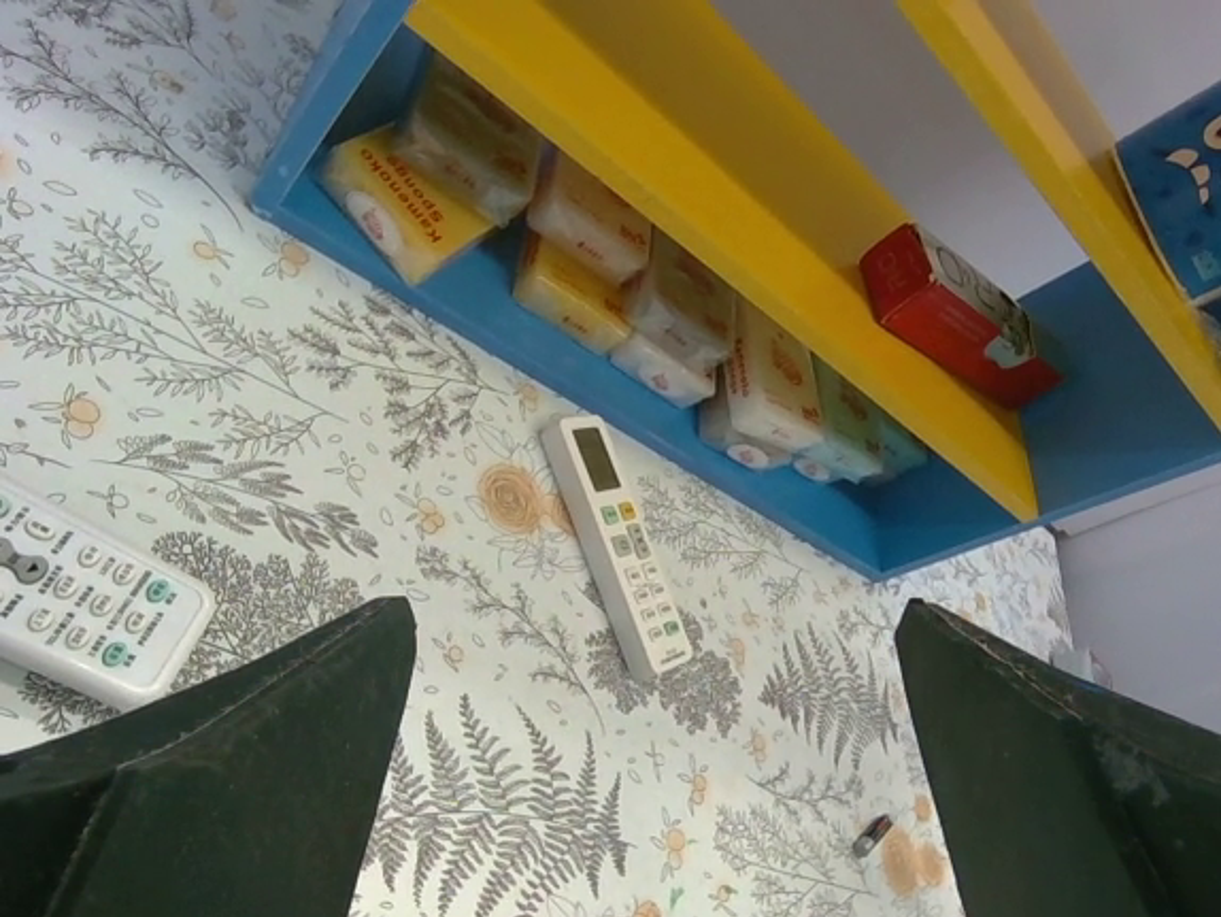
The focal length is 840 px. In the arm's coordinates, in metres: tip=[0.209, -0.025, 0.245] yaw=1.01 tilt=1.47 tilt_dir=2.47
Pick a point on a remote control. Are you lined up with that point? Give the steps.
Remote control: pixel (101, 618)
Spot straight below the gripper: (199, 809)
Error right in the image ≈ -0.052 m
Error up in the image ≈ 0.049 m
Image right, in the arm's axes = (cos(yaw), sin(yaw)) = (cos(1.01), sin(1.01)) = (0.532, 0.847)
Image up, in the arm's axes = (-sin(yaw), cos(yaw)) = (-0.847, 0.532)
Move = error right × image right + error up × image up = -0.052 × (0.532, 0.847) + 0.049 × (-0.847, 0.532) = (-0.069, -0.018) m
New position = tip + move = (0.209, -0.025) + (-0.069, -0.018) = (0.140, -0.043) m
Distance to move = √((-0.069)² + (-0.018)²) = 0.071 m
Lined up (within 0.02 m)? 0.071 ≥ 0.02, so no
